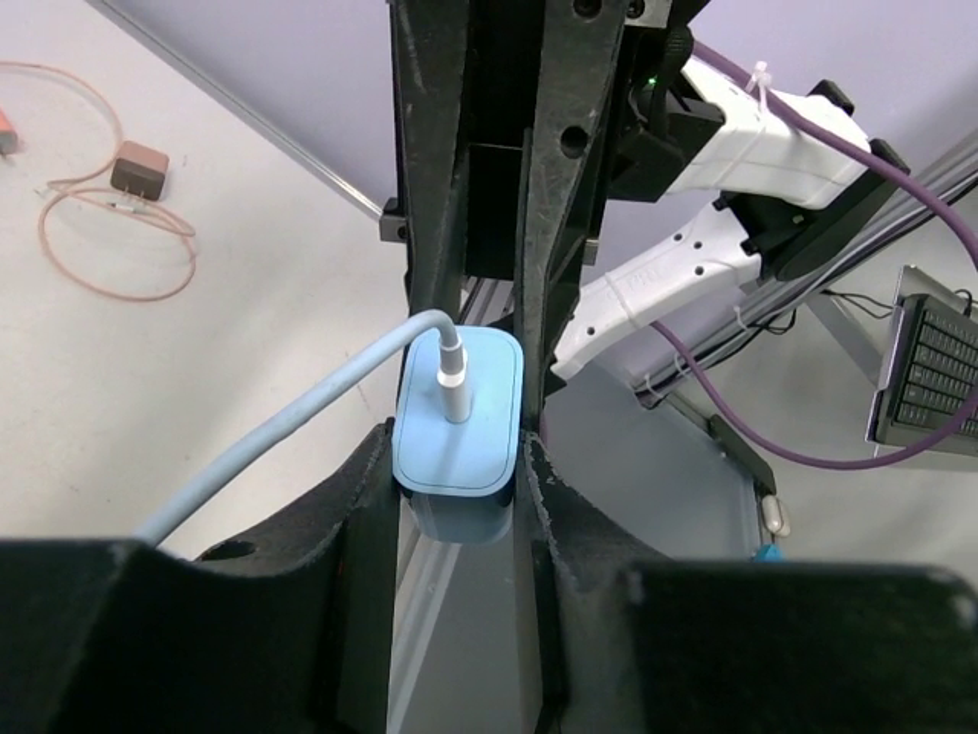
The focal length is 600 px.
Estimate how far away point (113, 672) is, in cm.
3.6
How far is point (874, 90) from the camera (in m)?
0.605
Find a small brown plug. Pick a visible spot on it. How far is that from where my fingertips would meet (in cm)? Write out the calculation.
Where the fingertips would meet: at (462, 442), depth ≈ 14.9 cm
Small brown plug: at (141, 167), depth ≈ 54.6 cm
Ahead = object depth - fingertip depth = 54.6 - 14.9 = 39.7 cm
Right of the fingertips ≈ -31.3 cm
Down from the fingertips ≈ -20.5 cm
Total distance = √(ahead² + right² + down²) = √(39.7² + (-31.3)² + (-20.5)²) = 54.6 cm
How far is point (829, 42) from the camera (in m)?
0.590
